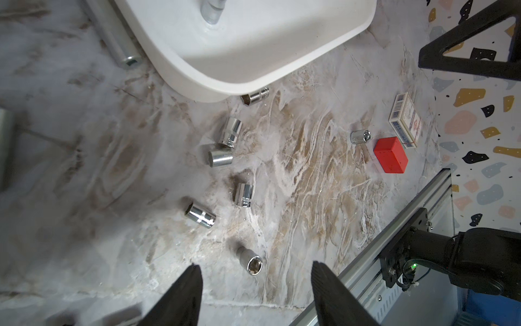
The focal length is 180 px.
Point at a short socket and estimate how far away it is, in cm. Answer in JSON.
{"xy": [196, 213], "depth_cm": 15.4}
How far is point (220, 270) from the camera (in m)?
0.18
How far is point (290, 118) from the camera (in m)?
0.22
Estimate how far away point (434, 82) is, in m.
0.50
